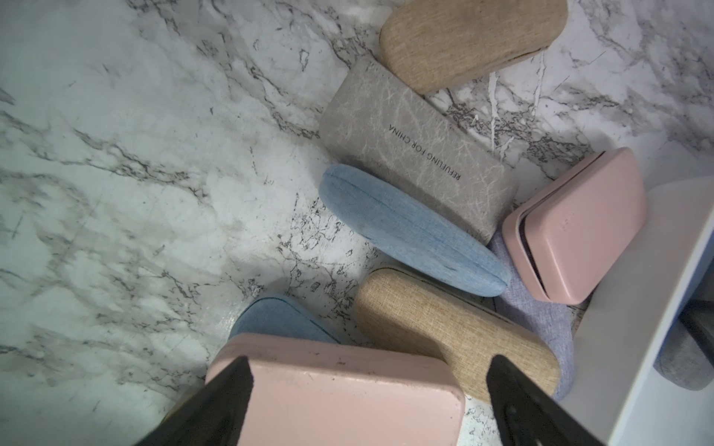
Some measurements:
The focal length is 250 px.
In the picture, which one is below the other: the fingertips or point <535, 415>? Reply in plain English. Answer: Point <535, 415> appears below the fingertips in the picture.
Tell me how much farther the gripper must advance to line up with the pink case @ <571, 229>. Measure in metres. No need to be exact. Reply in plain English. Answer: Something like 0.09 m.
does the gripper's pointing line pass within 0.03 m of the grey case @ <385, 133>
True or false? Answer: False.
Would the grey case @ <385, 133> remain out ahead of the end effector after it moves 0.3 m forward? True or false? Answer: False.
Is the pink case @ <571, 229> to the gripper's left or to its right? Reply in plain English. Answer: For the pink case @ <571, 229>, it's right.
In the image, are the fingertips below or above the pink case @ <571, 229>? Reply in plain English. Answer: The fingertips appear below the pink case @ <571, 229> in the image.
